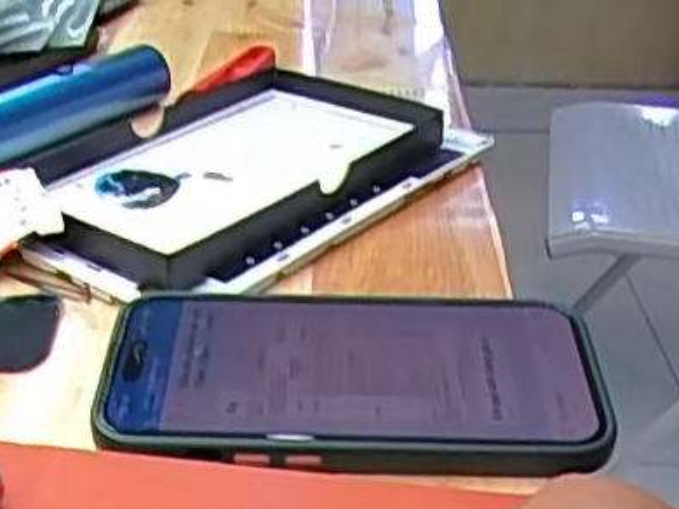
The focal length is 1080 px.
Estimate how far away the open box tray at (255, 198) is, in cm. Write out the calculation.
Edge pixels: (29, 263), (440, 108)
True size across the view ≈ 18.7 cm
Apparent size = √((440 - 29)² + (263 - 108)²) = 439 px
Depth = focal length · true size / apparent size = 1080 · 18.7 / 439 = 46.0 cm
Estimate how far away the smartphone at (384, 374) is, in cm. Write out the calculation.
Edge pixels: (100, 378), (607, 391)
True size across the view ≈ 15.4 cm
Apparent size = √((607 - 100)² + (391 - 378)²) = 507 px
Depth = focal length · true size / apparent size = 1080 · 15.4 / 507 = 32.8 cm
